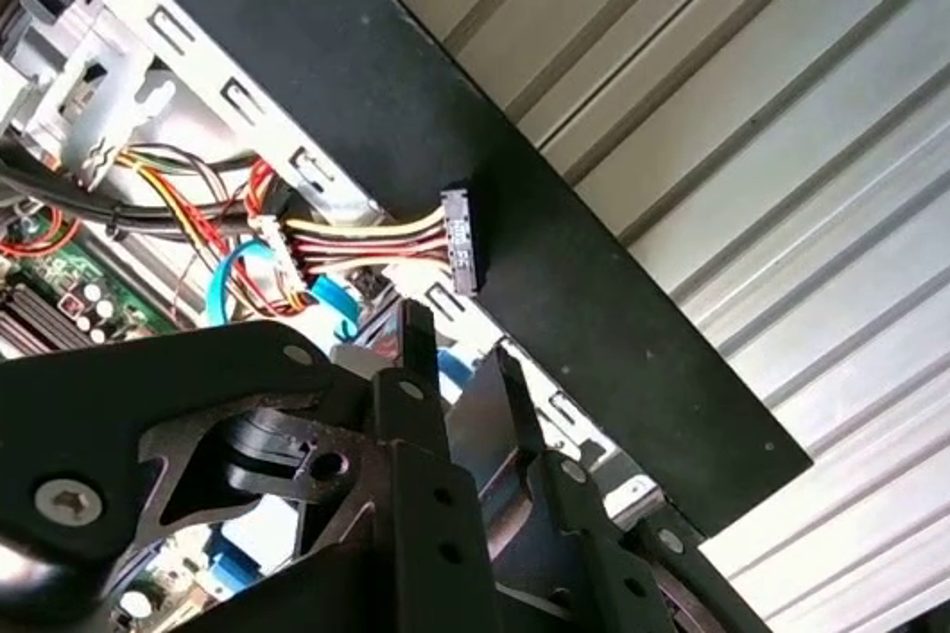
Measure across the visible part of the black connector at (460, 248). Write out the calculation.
True size ≈ 2.4 cm
Endpoints: (453, 188), (467, 297)
Size in the image = √((467 − 453)² + (297 − 188)²) = 110 px
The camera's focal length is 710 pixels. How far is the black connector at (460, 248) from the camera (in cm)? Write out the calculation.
Depth = focal length × true size ÷ size in the image = 710 × 2.4 ÷ 110 = 15.5 cm
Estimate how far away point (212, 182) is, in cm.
31.1
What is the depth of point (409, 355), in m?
0.132
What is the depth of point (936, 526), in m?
0.392
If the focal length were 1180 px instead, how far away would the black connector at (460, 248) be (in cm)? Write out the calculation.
Depth = focal length × true size ÷ size in the image = 1180 × 2.4 ÷ 110 = 25.7 cm
